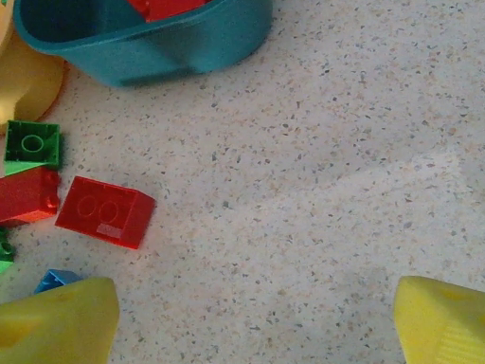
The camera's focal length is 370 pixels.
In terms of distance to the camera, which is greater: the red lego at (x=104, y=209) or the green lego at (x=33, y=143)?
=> green lego
